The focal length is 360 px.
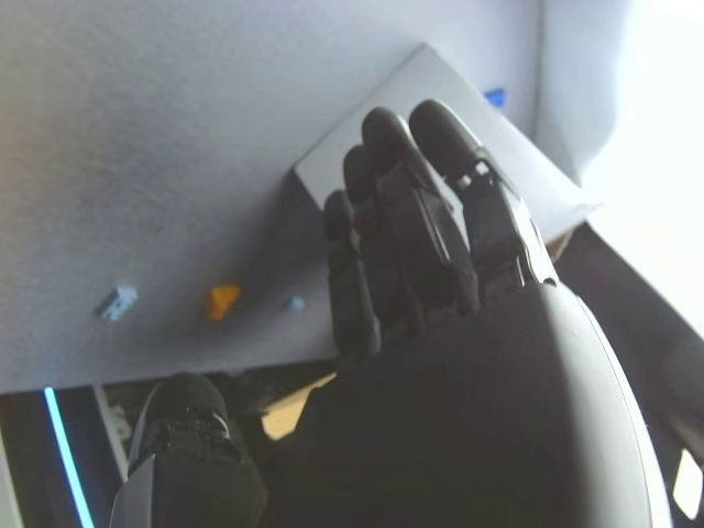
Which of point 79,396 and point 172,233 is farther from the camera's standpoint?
point 79,396

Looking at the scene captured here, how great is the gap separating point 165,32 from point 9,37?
2.46 inches

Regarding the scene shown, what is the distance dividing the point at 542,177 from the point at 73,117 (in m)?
0.262

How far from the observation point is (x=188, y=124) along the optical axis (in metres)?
0.221

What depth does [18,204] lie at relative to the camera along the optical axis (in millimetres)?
201

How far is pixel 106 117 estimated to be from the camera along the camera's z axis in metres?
0.192

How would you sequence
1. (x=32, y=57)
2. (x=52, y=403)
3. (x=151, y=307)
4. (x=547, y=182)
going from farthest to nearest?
(x=52, y=403) > (x=151, y=307) > (x=547, y=182) > (x=32, y=57)

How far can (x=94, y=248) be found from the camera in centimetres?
25.6

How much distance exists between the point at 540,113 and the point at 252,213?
371 millimetres

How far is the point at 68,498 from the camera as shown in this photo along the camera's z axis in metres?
0.494

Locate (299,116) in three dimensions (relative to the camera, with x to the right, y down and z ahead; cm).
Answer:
(-5.6, -11.9, 26.2)

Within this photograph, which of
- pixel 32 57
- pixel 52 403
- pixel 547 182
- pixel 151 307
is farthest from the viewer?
pixel 52 403

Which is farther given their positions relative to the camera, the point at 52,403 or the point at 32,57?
the point at 52,403

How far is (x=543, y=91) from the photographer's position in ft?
1.339

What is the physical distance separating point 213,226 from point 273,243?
0.073 m

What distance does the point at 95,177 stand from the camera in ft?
0.706

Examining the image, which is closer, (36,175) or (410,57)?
(36,175)

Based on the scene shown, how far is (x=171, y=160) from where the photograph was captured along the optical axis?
0.768 ft

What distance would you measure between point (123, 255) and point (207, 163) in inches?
4.04

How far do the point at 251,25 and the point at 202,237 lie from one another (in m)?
0.172

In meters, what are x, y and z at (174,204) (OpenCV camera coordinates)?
(-0.148, -0.056, 0.264)

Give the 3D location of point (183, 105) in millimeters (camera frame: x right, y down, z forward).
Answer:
(-113, -102, 210)

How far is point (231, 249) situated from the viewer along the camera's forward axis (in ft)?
1.128
